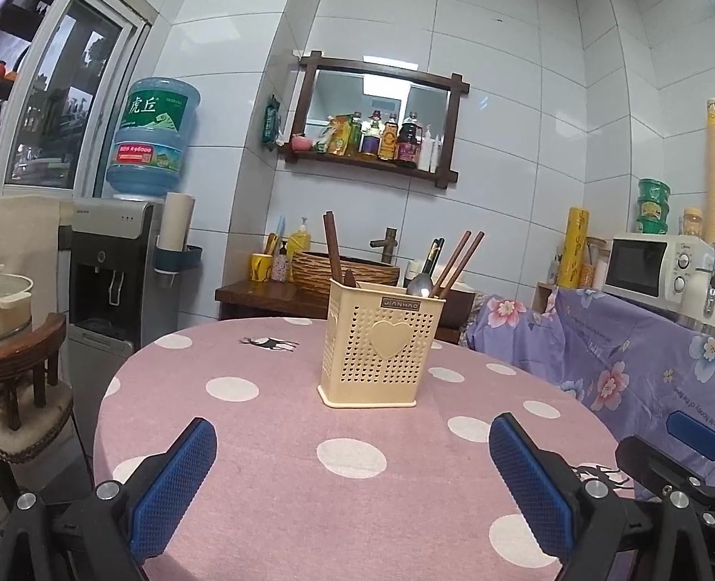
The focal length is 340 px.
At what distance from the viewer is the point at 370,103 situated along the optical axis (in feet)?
4.56

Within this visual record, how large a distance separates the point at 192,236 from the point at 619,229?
1673 mm

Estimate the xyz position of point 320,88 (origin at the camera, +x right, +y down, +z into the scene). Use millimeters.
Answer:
(-165, -943, 1386)

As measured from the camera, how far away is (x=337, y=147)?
1.33 m

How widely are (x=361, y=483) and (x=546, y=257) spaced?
1.53 m

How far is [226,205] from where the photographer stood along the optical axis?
3.477ft

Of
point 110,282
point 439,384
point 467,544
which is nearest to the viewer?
point 467,544

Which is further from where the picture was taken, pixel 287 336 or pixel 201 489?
pixel 287 336

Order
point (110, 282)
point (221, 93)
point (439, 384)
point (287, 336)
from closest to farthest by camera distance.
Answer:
point (439, 384) → point (287, 336) → point (110, 282) → point (221, 93)

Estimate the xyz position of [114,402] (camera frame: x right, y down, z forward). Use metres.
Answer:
(-0.274, 0.119, 0.298)

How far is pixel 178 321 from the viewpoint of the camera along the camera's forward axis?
43.88 inches

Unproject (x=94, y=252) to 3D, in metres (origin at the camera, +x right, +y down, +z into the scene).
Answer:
(-0.785, -0.133, 0.798)

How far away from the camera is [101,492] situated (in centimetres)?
5.6

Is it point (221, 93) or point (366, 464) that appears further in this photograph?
point (221, 93)

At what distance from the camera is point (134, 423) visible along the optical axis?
0.28m

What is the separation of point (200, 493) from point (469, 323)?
3.302 feet

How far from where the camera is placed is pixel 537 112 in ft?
4.46

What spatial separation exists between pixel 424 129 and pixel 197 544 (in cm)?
149.6

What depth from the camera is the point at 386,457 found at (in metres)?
0.32

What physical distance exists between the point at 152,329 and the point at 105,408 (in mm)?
752

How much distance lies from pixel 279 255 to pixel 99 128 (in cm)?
88.6

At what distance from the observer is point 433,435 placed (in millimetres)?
379

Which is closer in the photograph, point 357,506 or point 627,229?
point 357,506
